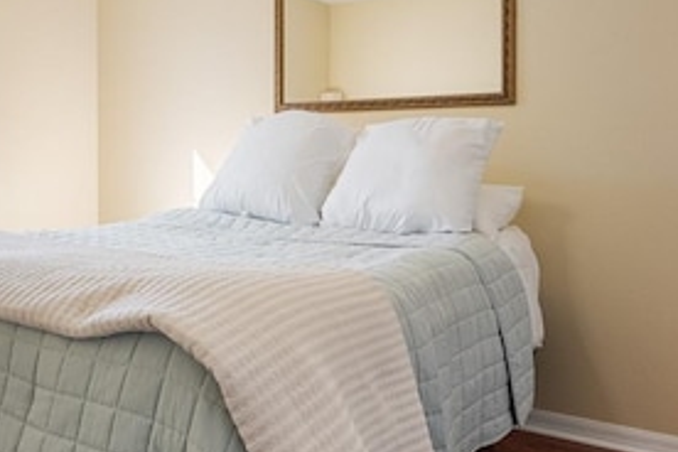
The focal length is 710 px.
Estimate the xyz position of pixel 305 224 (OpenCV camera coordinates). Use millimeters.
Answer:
(-137, -10, 2611)

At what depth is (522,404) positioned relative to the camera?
7.06 ft

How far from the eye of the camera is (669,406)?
108 inches

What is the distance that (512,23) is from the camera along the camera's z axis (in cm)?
284

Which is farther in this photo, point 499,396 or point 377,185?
point 377,185

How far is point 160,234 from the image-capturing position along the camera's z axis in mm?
2376

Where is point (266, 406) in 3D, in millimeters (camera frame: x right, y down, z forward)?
(-113, 259, 1060)

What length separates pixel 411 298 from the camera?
166 cm

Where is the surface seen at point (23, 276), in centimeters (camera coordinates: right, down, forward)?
(-65, 10, 138)

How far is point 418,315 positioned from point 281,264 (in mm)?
367

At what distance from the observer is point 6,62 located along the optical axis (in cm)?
333

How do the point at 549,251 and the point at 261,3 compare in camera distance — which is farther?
the point at 261,3

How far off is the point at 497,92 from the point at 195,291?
1.98 metres

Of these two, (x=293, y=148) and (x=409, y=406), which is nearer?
(x=409, y=406)

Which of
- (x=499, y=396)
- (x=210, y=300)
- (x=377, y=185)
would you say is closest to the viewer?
(x=210, y=300)

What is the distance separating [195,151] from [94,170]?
0.73 m

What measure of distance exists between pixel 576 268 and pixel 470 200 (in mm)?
634

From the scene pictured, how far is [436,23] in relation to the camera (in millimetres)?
2973

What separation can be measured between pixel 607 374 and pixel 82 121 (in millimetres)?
2824

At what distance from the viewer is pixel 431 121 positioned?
2605 mm

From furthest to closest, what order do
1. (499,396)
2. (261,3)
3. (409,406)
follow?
(261,3), (499,396), (409,406)

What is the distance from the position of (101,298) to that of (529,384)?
4.56 feet

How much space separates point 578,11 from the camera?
2.74 meters
